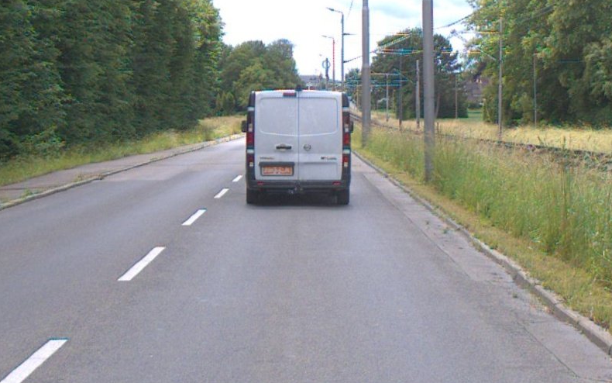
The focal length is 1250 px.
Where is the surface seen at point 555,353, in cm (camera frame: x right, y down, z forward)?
(167, 103, 838)

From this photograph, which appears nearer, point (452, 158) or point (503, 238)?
point (503, 238)

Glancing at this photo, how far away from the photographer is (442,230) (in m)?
17.1

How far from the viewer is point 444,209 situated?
19752 millimetres

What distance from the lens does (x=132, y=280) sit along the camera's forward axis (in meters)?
11.8

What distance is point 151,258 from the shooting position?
44.2 feet

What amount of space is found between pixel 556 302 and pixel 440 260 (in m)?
3.08

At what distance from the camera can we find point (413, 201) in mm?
22580

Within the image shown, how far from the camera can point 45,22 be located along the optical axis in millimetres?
44160

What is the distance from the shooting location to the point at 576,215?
1248 centimetres

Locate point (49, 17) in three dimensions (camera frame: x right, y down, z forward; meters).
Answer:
(-8.86, -5.71, 43.04)

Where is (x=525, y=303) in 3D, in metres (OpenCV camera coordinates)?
(1.87, 0.90, 10.63)

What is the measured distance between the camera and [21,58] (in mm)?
38278

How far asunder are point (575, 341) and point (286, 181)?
12.4 m

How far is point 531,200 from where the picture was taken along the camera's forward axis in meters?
16.1

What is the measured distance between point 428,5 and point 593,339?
59.4 feet

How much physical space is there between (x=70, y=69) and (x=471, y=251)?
118ft

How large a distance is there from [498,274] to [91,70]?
3882 centimetres

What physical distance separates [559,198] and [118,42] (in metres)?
47.6
